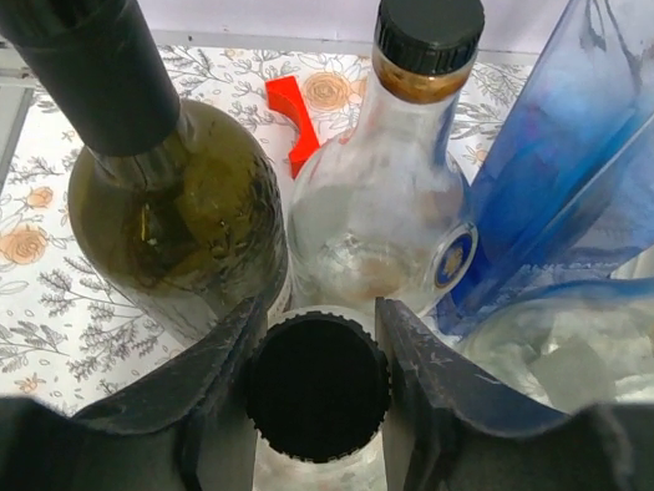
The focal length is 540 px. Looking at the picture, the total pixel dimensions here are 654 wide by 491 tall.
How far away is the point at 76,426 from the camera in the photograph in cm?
3.9

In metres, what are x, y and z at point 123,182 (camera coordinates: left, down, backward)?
(0.062, -0.019, -0.163)

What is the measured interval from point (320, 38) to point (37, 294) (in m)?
0.307

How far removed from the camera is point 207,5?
0.449 m

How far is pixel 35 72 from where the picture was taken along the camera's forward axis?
0.124 meters

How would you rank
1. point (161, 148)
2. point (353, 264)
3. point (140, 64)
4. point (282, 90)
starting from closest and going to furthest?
point (140, 64)
point (161, 148)
point (353, 264)
point (282, 90)

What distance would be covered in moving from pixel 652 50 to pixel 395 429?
0.113 meters

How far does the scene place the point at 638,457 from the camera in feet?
0.110

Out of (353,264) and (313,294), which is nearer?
(353,264)

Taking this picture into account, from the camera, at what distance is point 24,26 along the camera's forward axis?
10.7 centimetres

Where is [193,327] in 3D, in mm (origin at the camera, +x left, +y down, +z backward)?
(59, 36, -238)

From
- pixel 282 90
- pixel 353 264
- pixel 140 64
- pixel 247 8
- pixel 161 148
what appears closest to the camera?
pixel 140 64

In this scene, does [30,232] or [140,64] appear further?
[30,232]

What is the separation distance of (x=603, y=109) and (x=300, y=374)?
0.390ft

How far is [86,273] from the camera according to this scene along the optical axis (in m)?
0.378

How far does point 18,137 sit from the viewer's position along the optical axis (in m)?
0.430

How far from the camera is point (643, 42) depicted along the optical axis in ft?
0.445

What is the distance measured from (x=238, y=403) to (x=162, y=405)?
14 millimetres

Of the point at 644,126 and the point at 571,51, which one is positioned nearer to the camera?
the point at 644,126

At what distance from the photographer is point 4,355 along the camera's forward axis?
356mm

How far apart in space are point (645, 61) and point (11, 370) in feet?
1.259

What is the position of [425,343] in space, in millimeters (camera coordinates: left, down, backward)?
(-20, 19, -107)

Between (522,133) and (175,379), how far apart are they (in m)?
0.172
